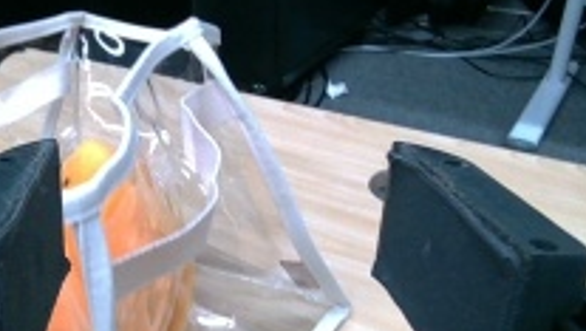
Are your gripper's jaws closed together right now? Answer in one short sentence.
No, the jaws are open.
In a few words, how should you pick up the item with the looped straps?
Grip it gently by a strap.
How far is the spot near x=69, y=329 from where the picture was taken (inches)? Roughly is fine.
The camera is 11 inches from the spot near x=69, y=329.
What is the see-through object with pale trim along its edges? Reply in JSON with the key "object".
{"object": "clear plastic bag"}
